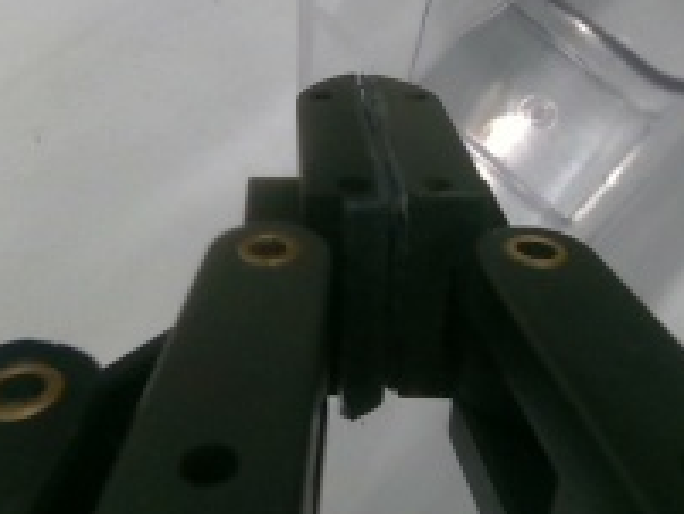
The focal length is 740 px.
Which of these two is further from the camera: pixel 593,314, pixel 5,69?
Probably pixel 5,69.
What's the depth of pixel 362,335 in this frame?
Pixel 362,335 sits about 0.091 m away.
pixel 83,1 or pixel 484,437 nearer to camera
Pixel 484,437 sits closer.
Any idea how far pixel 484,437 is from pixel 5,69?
I get 0.161 m.
